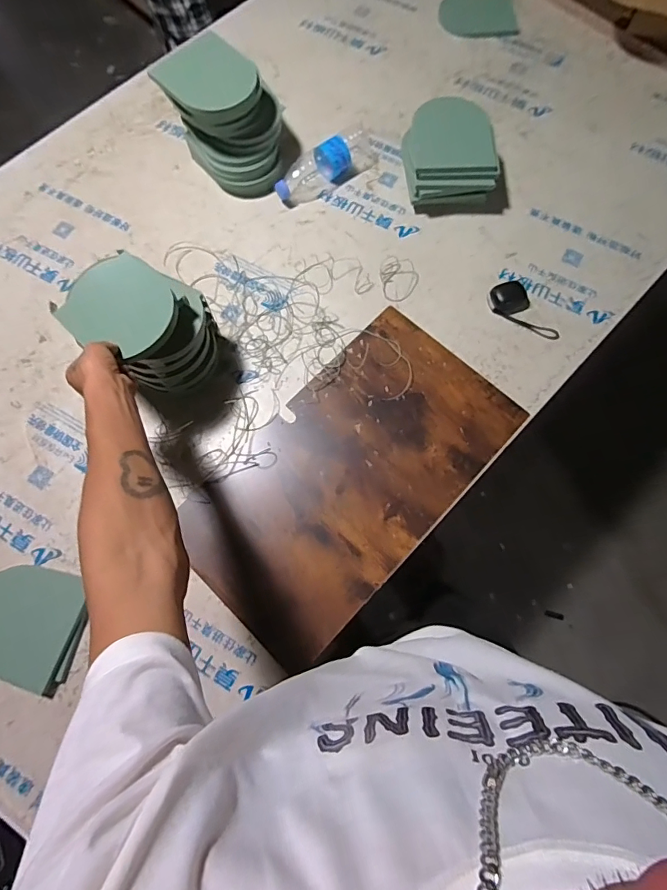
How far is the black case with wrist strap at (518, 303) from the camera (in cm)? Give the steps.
Opposite edges: (508, 281), (552, 340)
Actual span ≈ 14.1 cm
Apparent span = √((552 − 508)² + (340 − 281)²) = 74 px
Focal length ≈ 450 px
Distance = focal length × actual span / apparent span = 450 × 14.1 / 74 = 85.7 cm
